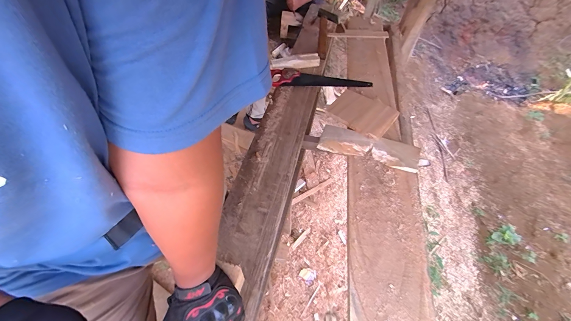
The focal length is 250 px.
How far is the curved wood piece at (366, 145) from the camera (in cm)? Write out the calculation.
Opposite edges: (320, 136), (419, 160)
True span ~ 30.8 cm
Span in the image = sqrt((419 - 320)**2 + (160 - 136)**2) = 102 px
Distance = focal length * true span / span in the image = 250 * 30.8 / 102 = 75.5 cm
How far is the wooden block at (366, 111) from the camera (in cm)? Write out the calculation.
Opposite edges: (336, 98), (389, 128)
True span ~ 19.7 cm
Span in the image = sqrt((389 - 336)**2 + (128 - 98)**2) = 61 px
Distance = focal length * true span / span in the image = 250 * 19.7 / 61 = 80.7 cm
